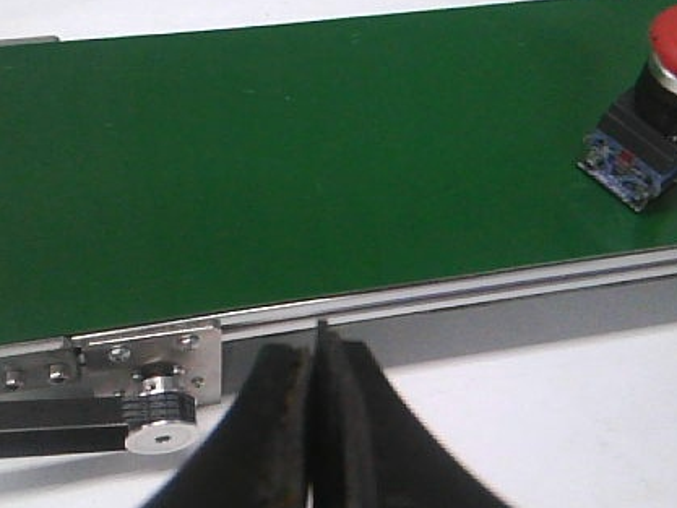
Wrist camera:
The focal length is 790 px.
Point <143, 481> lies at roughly 323 mm from the camera.
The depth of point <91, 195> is 311 mm.
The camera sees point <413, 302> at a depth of 309 mm.
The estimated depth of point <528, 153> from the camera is 341 mm.
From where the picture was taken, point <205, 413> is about 337 mm away.
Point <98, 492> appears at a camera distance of 319 mm.
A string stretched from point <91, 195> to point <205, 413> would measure 102 mm.
